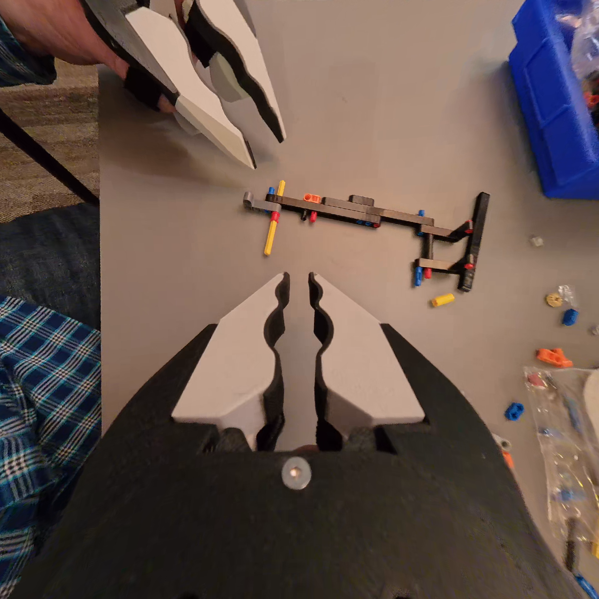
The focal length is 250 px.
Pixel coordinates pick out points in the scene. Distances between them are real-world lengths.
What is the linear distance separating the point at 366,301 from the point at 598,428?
0.20 m

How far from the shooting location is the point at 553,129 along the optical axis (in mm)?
224

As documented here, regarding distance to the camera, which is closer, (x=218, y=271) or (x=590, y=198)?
(x=218, y=271)

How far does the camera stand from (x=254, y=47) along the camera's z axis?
7.18 inches

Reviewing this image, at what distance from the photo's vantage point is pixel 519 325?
0.705 feet

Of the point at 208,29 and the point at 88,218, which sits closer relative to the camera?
the point at 208,29

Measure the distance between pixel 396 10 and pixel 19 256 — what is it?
0.47 m

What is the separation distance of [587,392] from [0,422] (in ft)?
1.30

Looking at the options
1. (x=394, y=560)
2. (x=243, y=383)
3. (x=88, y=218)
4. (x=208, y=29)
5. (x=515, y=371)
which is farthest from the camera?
(x=88, y=218)

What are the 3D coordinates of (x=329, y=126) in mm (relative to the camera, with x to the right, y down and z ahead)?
(29, -171, 249)

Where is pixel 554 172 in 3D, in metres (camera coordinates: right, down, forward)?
(0.226, -0.112, 0.223)

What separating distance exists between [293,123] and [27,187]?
1.26 meters

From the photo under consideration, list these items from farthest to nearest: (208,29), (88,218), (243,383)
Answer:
(88,218)
(208,29)
(243,383)

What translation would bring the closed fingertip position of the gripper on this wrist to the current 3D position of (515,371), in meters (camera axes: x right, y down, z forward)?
(0.176, 0.073, 0.053)

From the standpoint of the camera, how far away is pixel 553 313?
22.0 centimetres

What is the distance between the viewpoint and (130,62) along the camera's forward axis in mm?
151

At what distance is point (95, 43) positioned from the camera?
0.567 feet

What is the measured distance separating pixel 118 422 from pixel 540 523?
27.9 cm

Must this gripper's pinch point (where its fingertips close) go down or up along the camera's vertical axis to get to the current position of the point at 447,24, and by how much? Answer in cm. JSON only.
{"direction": "up", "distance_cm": 31.1}

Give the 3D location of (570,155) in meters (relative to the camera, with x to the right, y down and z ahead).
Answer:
(0.227, -0.120, 0.211)

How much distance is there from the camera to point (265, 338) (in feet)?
0.29

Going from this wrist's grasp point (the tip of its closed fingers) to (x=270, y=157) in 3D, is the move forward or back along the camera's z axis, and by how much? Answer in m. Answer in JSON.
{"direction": "forward", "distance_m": 0.082}

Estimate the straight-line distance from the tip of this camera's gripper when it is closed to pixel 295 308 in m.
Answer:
0.06

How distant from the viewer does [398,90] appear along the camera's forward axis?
0.27 meters

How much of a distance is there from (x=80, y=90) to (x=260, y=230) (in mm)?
1466

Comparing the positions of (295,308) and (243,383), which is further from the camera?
(295,308)

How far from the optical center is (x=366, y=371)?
0.08m
